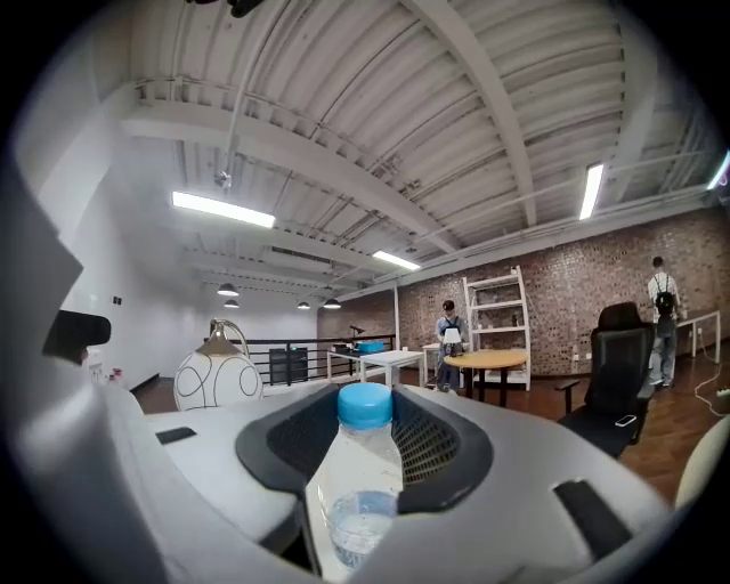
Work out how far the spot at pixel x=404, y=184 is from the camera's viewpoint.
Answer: 2.06 m.
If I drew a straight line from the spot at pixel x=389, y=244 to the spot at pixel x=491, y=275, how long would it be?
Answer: 2.32 m.
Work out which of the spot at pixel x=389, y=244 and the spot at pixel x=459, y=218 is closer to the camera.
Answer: The spot at pixel x=459, y=218.
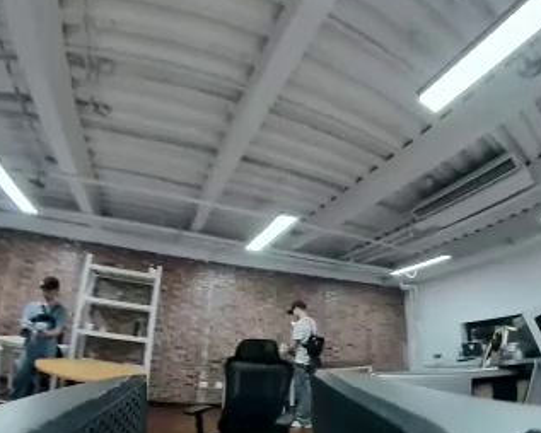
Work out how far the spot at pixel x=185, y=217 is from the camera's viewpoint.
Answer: 4.01 m.
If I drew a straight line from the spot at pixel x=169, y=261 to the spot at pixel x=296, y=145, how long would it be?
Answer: 2.74 m.
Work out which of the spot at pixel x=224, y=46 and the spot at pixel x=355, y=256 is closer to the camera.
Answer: The spot at pixel x=224, y=46.
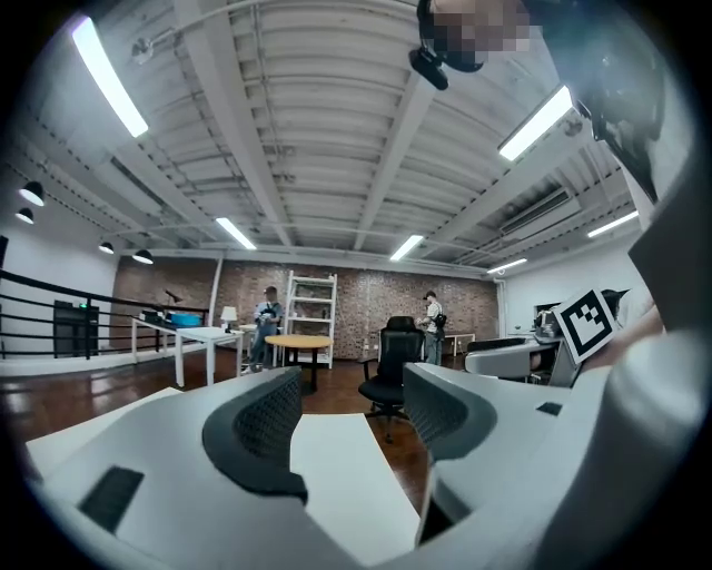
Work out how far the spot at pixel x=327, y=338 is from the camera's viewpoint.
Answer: 2.72 m.
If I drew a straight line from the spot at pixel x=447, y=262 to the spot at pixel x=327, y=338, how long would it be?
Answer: 4.49 m.
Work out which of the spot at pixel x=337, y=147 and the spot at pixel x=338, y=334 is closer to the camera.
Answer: The spot at pixel x=337, y=147.
